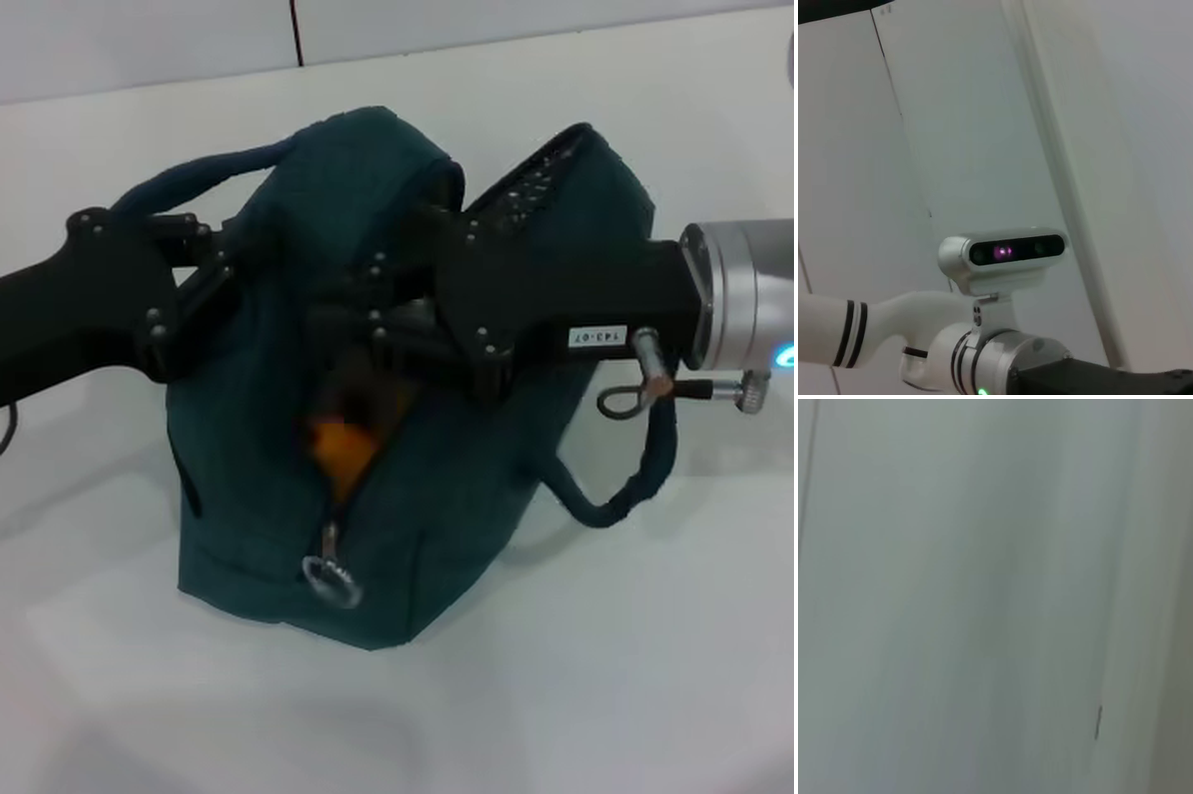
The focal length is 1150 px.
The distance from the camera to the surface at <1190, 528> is 169.2 cm.
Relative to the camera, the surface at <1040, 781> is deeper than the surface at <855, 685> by 43.7 cm.
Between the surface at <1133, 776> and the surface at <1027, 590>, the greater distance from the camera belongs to the surface at <1133, 776>.
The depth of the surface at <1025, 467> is 99.6 cm.
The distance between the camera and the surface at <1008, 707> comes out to 105.4 cm.
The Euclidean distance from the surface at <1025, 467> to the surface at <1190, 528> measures 74.1 cm.
